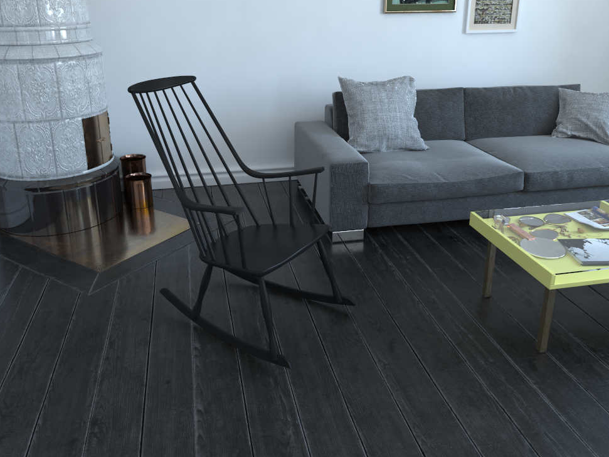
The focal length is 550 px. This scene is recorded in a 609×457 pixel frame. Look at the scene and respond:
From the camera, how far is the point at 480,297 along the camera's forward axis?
8.70 feet

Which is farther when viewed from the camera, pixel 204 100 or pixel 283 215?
pixel 283 215

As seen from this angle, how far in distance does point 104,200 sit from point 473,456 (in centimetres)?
252

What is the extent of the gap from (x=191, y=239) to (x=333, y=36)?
1.77 metres

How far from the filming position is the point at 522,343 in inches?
91.8

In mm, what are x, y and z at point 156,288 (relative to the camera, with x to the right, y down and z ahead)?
(-717, 286, 2721)

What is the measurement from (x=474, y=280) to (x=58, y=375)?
191cm

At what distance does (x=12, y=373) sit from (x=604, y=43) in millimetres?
4575

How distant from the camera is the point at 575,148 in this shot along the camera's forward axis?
11.7ft

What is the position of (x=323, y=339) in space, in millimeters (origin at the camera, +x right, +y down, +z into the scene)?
(80, 454, 2355)

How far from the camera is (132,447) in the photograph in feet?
6.01

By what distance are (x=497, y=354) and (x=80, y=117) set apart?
250 cm

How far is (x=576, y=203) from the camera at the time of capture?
11.7 metres

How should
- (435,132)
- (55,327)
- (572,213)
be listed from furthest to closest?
(572,213) → (435,132) → (55,327)

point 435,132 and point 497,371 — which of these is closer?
point 497,371

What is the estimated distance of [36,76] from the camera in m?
2.91

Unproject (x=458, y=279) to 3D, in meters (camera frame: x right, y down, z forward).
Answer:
(0.77, 0.25, 2.81)

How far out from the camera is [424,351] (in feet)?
7.48

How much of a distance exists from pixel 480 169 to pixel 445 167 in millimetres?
198

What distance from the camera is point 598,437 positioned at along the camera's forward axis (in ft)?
6.17

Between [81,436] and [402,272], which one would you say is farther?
[402,272]

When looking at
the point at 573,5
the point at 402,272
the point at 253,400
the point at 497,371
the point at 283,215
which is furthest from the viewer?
the point at 573,5

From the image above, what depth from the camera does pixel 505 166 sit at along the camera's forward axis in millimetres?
3261
